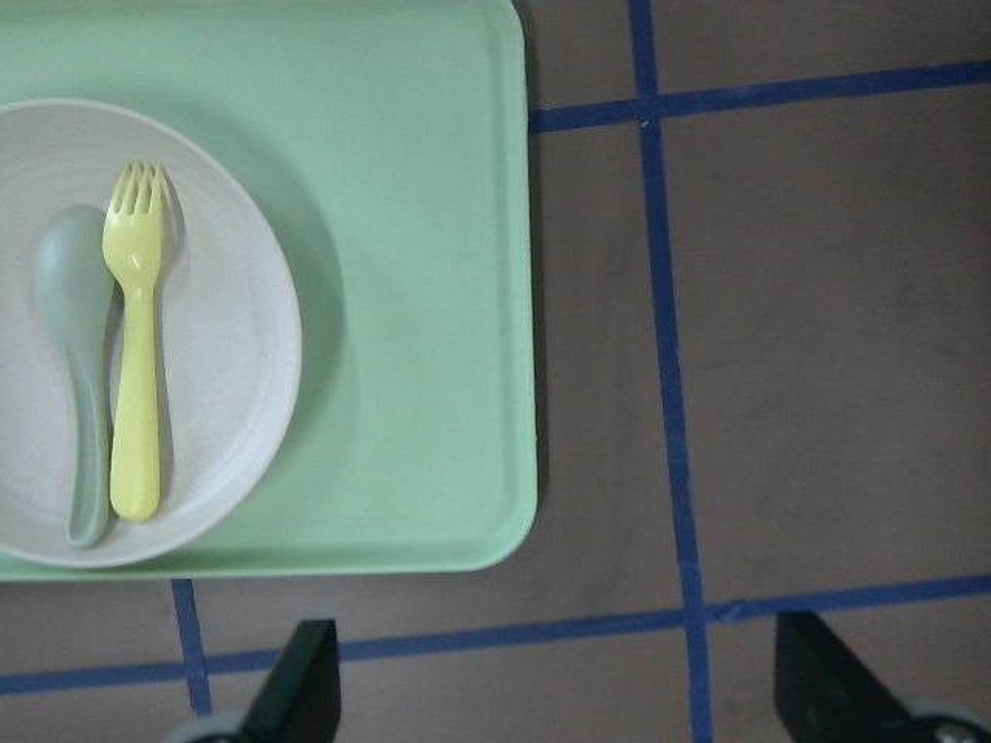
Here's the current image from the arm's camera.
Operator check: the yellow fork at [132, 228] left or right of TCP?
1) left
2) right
1
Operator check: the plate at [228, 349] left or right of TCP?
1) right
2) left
2
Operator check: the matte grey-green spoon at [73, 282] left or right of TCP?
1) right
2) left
2
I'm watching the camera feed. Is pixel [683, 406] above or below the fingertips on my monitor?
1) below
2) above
2
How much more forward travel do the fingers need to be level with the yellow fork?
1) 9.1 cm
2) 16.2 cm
2
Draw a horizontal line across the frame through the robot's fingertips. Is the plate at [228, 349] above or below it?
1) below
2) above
2
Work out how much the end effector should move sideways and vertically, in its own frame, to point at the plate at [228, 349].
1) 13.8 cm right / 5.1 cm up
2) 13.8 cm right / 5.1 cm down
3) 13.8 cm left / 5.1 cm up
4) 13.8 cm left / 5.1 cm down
3
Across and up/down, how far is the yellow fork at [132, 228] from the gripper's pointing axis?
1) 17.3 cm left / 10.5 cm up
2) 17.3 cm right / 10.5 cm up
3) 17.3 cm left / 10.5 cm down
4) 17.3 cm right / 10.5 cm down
1
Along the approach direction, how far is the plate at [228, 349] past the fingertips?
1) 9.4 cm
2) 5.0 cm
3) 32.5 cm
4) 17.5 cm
4
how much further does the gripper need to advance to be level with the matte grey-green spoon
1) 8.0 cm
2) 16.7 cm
2
